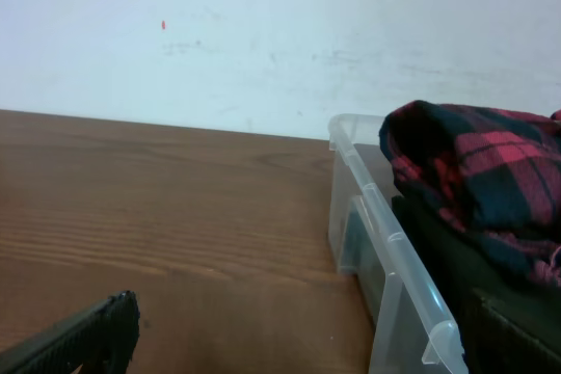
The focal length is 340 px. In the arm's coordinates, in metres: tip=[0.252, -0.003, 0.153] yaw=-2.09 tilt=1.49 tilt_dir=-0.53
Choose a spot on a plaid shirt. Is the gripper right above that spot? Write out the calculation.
Plaid shirt: pixel (498, 177)
Going straight down, the gripper lands: below the image
Error right in the image ≈ 0.119 m
Error up in the image ≈ 0.102 m
Image right, in the arm's axes = (cos(yaw), sin(yaw)) = (cos(-2.09), sin(-2.09)) = (-0.496, -0.868)
Image up, in the arm's axes = (-sin(yaw), cos(yaw)) = (0.868, -0.496)
Move = error right · image right + error up · image up = 0.119 · (-0.496, -0.868) + 0.102 · (0.868, -0.496) = (0.030, -0.154) m
New position = tip + move = (0.252, -0.003) + (0.030, -0.154) = (0.282, -0.157) m
Length of the move = √(0.030² + (-0.154)²) = 0.157 m
Lined up (within 0.02 m)? 0.157 ≥ 0.02, so no
